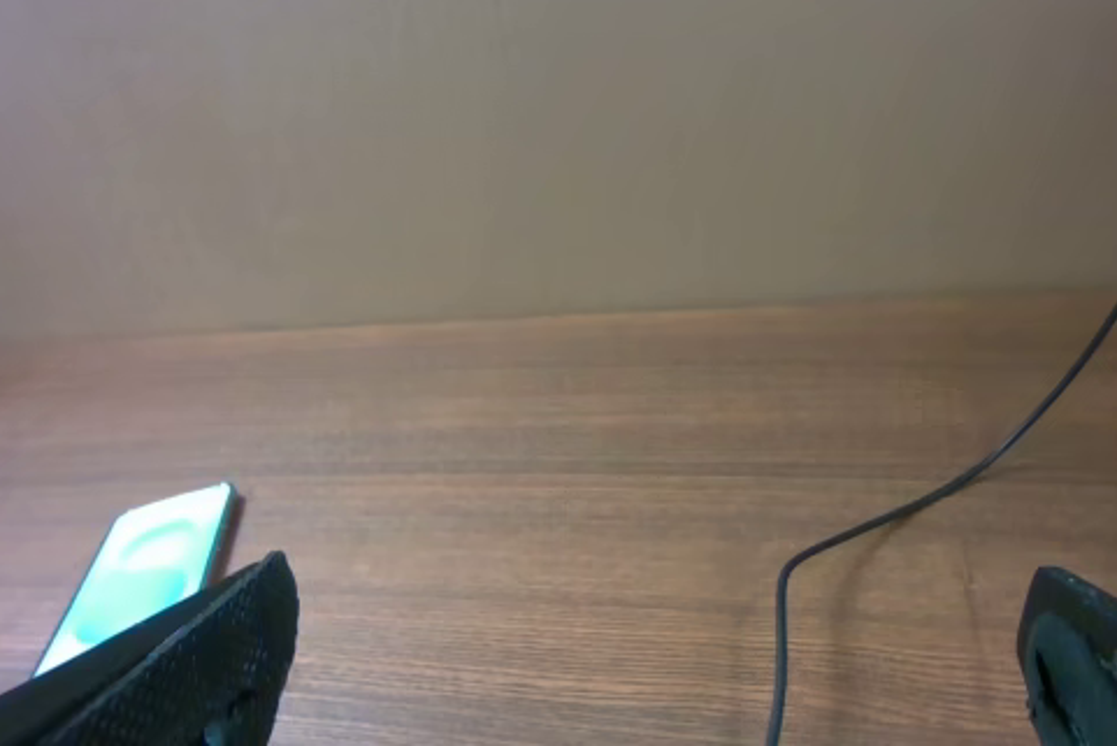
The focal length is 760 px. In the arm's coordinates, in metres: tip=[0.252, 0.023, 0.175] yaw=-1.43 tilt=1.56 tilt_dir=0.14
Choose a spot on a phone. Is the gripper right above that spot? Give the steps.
Phone: pixel (163, 540)
Where the gripper would land: below the image
Gap right in the image ≈ -0.302 m
Gap up in the image ≈ 0.255 m
Image right, in the arm's axes = (cos(yaw), sin(yaw)) = (cos(-1.43), sin(-1.43)) = (0.140, -0.990)
Image up, in the arm's axes = (-sin(yaw), cos(yaw)) = (0.990, 0.140)
Move = gap right · image right + gap up · image up = -0.302 · (0.140, -0.990) + 0.255 · (0.990, 0.140) = (0.210, 0.335) m
New position = tip + move = (0.252, 0.023) + (0.210, 0.335) = (0.462, 0.358) m
Length of the move = √(0.210² + 0.335²) = 0.395 m
Lined up (within 0.02 m)? 0.395 ≥ 0.02, so no
